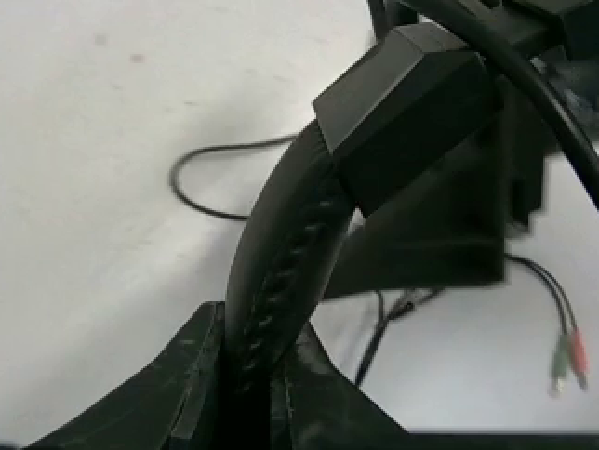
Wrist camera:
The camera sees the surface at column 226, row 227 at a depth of 49 cm.
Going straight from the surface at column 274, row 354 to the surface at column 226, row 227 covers 38 cm.
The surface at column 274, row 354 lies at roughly 11 cm from the camera.
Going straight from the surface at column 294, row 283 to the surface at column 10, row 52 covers 42 cm.
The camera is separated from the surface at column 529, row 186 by 30 cm.
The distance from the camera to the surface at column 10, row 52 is 47 cm.
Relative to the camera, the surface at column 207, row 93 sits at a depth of 50 cm.
